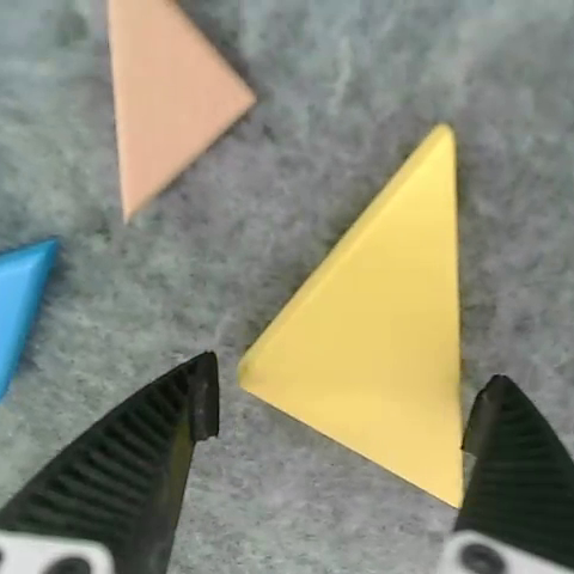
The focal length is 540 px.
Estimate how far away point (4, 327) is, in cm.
12.4
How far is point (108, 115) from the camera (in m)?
0.10
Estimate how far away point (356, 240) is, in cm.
11.2
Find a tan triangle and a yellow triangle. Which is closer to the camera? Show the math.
Tan triangle: at (164, 96), depth: about 10.1 cm
Yellow triangle: at (384, 340), depth: about 12.3 cm
Comparison: 10.1 < 12.3
Answer: tan triangle
